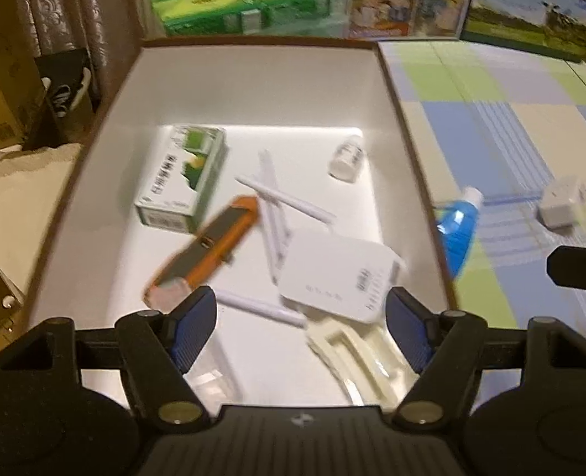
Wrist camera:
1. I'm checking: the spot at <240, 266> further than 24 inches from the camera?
Nope
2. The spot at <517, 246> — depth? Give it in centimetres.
38.0 centimetres
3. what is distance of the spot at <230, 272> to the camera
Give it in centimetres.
35.4 centimetres
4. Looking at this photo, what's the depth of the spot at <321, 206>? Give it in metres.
0.399 metres
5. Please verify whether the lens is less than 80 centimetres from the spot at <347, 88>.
Yep
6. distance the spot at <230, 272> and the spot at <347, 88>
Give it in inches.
9.0 inches
